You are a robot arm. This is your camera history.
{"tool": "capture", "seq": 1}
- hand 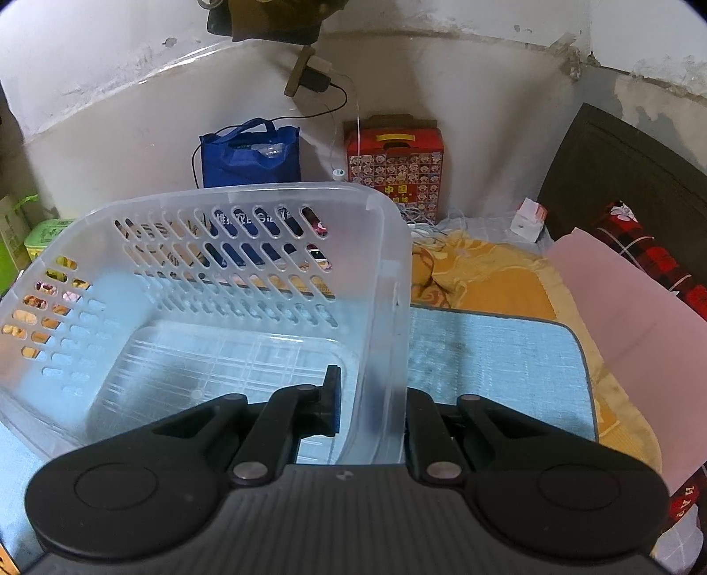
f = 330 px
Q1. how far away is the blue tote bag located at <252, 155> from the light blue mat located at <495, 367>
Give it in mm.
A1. 680 millimetres

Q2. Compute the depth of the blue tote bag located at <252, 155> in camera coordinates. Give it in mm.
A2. 685 millimetres

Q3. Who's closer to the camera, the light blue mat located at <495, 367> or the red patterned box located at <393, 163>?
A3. the light blue mat

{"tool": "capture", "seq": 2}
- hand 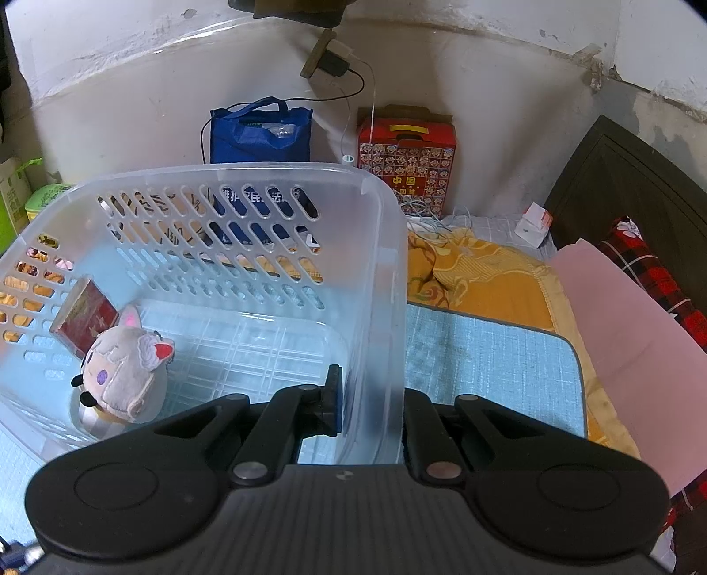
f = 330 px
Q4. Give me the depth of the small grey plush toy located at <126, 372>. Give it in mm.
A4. 153 millimetres

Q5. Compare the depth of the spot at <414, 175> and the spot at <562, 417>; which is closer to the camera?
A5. the spot at <562, 417>

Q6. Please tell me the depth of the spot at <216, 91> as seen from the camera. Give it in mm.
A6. 671 millimetres

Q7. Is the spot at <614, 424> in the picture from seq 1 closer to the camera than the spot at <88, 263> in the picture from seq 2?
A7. nope

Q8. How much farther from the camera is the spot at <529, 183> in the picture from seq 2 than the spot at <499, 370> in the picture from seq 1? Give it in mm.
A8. 684 millimetres

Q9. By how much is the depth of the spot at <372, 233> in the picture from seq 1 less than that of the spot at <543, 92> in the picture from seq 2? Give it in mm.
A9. 505 millimetres

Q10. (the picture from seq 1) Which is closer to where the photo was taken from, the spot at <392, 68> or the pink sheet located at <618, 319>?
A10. the pink sheet located at <618, 319>

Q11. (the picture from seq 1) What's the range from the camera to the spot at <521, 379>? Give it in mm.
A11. 227 millimetres

